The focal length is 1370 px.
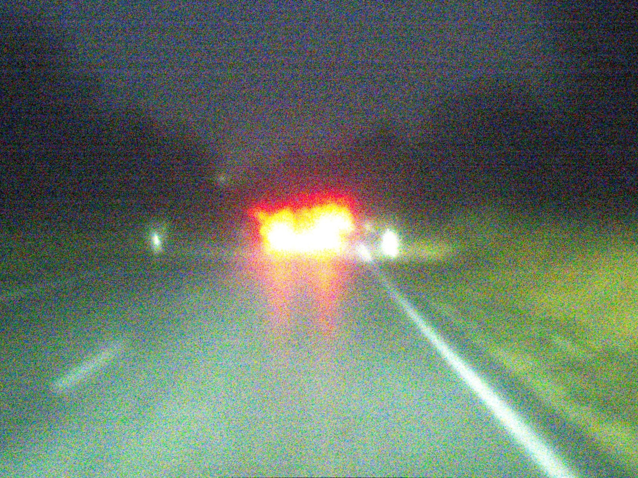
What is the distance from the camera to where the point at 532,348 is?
1578cm

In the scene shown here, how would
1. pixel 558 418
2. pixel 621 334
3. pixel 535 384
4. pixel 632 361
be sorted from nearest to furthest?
pixel 558 418, pixel 535 384, pixel 632 361, pixel 621 334

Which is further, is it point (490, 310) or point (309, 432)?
point (490, 310)

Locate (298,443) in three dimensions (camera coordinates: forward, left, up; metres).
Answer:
(9.13, 0.14, -1.36)

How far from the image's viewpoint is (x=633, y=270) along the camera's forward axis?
24366 millimetres

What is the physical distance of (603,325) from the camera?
20.5m

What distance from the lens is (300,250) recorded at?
1583 inches

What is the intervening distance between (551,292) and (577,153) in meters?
13.9

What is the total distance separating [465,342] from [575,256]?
48.1 ft

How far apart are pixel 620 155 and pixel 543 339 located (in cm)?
1329

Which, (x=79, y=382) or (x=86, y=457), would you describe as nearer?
(x=86, y=457)

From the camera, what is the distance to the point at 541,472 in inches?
330

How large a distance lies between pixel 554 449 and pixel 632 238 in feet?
68.0

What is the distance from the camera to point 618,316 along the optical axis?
20132 mm

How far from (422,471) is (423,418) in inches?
81.1

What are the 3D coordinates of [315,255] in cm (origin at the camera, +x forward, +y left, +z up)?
(4020, 9, -47)

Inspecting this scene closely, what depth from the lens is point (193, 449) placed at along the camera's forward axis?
29.4 ft

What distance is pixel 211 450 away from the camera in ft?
29.1

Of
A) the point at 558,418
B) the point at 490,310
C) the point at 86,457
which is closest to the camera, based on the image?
the point at 86,457

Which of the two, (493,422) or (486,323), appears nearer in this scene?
(493,422)

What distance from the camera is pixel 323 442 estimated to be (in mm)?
8974

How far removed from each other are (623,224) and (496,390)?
1957cm

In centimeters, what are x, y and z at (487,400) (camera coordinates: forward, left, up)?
(1159, -143, -136)
